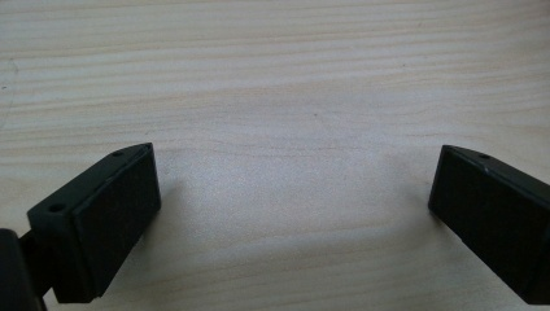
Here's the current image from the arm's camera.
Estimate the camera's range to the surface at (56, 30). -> 13.0 cm
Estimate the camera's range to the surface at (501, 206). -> 6.7 cm
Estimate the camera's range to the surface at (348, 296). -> 8.9 cm
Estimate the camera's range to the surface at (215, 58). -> 12.6 cm
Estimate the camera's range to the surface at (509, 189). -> 6.4 cm
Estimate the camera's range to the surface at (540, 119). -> 11.8 cm
